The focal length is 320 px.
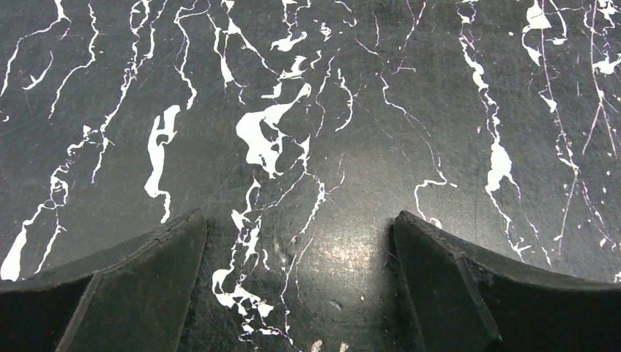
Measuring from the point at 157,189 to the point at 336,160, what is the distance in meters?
0.092

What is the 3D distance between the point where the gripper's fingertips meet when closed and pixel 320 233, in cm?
1.3

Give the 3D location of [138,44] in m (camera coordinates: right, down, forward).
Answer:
(-0.100, -0.081, 0.189)

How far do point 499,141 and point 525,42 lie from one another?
0.241 feet

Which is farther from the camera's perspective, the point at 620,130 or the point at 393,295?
the point at 620,130

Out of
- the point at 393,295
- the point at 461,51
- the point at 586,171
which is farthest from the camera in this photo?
the point at 461,51

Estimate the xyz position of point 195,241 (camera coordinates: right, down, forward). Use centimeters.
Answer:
(-4.6, 2.6, 13.4)

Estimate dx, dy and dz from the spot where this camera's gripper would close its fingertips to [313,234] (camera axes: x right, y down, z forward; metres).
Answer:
(0.006, 0.009, 0.002)

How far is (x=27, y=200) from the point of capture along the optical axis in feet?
0.514

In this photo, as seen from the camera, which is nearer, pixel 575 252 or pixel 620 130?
pixel 575 252

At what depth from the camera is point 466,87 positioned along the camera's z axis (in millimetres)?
179

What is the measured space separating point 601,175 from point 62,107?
292 mm

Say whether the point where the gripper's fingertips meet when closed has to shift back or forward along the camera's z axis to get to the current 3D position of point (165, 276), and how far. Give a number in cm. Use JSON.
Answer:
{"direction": "back", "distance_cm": 4.3}

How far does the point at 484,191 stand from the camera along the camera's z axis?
0.521 ft

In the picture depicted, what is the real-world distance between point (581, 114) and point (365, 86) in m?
0.121

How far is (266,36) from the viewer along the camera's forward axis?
0.191 m

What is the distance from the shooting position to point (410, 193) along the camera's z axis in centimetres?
15.8

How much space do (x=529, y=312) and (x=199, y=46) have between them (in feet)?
0.645

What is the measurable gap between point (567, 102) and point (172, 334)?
228mm

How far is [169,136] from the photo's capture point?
6.64 inches

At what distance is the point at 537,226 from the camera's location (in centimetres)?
15.3

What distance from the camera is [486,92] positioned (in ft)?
0.586

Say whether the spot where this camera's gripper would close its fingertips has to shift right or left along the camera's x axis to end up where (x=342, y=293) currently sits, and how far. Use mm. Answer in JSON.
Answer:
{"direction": "right", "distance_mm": 19}

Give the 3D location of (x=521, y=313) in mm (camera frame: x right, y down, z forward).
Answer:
(44, 27, 63)

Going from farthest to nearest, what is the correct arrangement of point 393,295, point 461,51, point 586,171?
point 461,51, point 586,171, point 393,295

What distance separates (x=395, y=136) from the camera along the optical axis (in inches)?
6.66
